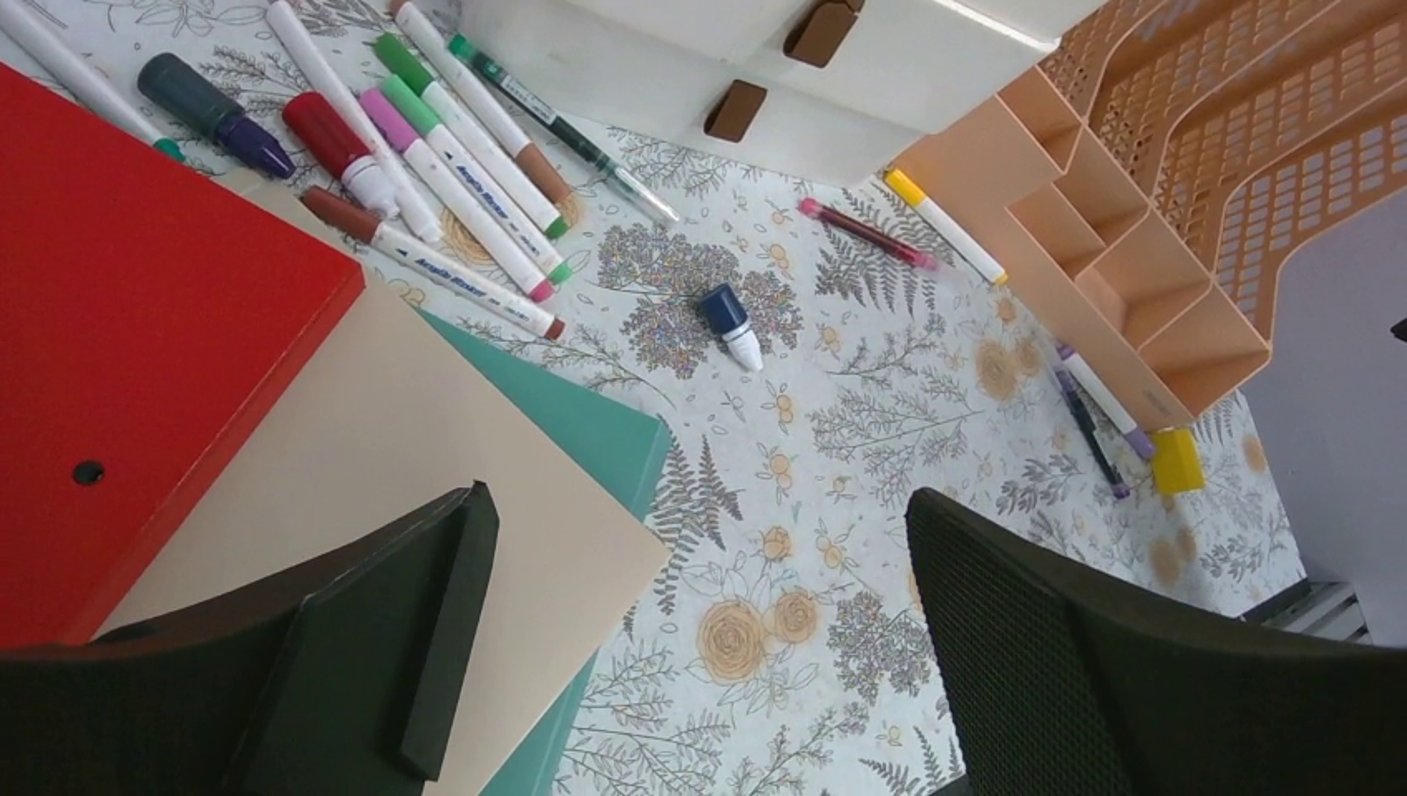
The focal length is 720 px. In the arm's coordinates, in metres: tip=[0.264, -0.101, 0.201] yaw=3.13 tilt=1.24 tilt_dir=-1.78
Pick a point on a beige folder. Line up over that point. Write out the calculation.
Beige folder: pixel (389, 430)
Where the gripper would land: (484, 567)
Offset right in the picture ≈ -0.048 m
Offset up in the picture ≈ 0.049 m
Picture right, in the arm's axes = (cos(yaw), sin(yaw)) = (cos(3.13), sin(3.13)) = (-1.000, 0.012)
Picture up, in the arm's axes = (-sin(yaw), cos(yaw)) = (-0.012, -1.000)
Move = offset right × picture right + offset up × picture up = -0.048 × (-1.000, 0.012) + 0.049 × (-0.012, -1.000) = (0.047, -0.050) m
Target = tip + move = (0.264, -0.101) + (0.047, -0.050) = (0.311, -0.151) m
Distance to move = √(0.047² + (-0.050)²) = 0.069 m
Lined up to begin with (within 0.02 m)? 0.069 ≥ 0.02, so no
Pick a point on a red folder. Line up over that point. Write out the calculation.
Red folder: pixel (173, 299)
Where the gripper would land: (484, 567)
Offset right in the picture ≈ -0.125 m
Offset up in the picture ≈ 0.084 m
Picture right, in the arm's axes = (cos(yaw), sin(yaw)) = (cos(3.13), sin(3.13)) = (-1.000, 0.012)
Picture up, in the arm's axes = (-sin(yaw), cos(yaw)) = (-0.012, -1.000)
Move = offset right × picture right + offset up × picture up = -0.125 × (-1.000, 0.012) + 0.084 × (-0.012, -1.000) = (0.124, -0.086) m
Target = tip + move = (0.264, -0.101) + (0.124, -0.086) = (0.388, -0.187) m
Distance to move = √(0.124² + (-0.086)²) = 0.151 m
Lined up to begin with (within 0.02 m)? 0.151 ≥ 0.02, so no
